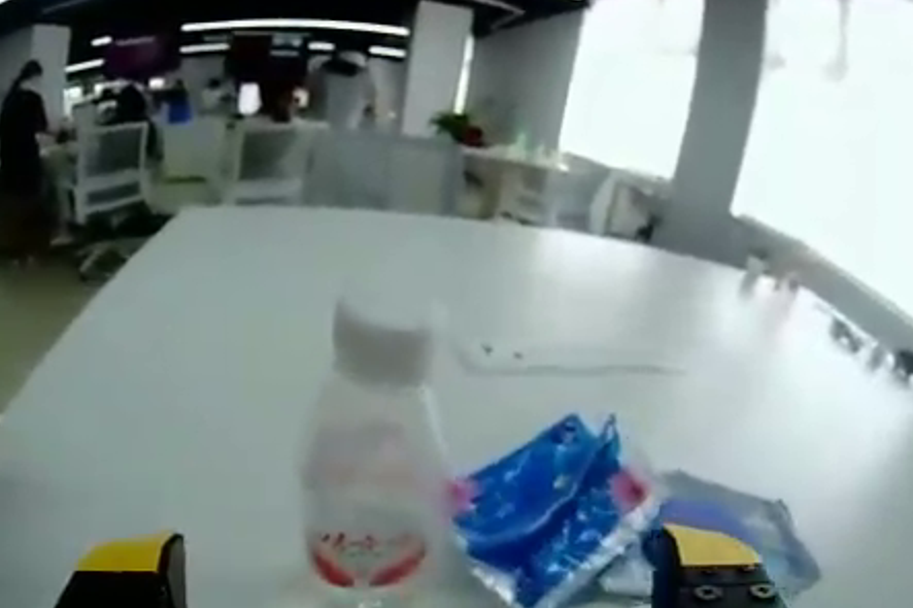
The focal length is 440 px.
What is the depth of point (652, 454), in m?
0.346
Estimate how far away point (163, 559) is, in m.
0.083
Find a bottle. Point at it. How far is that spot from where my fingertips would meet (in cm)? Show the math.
Where the fingertips would meet: at (395, 520), depth ≈ 12.4 cm
Bottle: at (374, 462), depth ≈ 13.1 cm
Ahead = object depth - fingertip depth = 13.1 - 12.4 = 0.7 cm
Right of the fingertips ≈ -0.7 cm
Down from the fingertips ≈ -1.6 cm
Total distance = sqrt(ahead^2 + right^2 + down^2) = sqrt(0.7^2 + (-0.7)^2 + (-1.6)^2) = 1.9 cm
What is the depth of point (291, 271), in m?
0.589
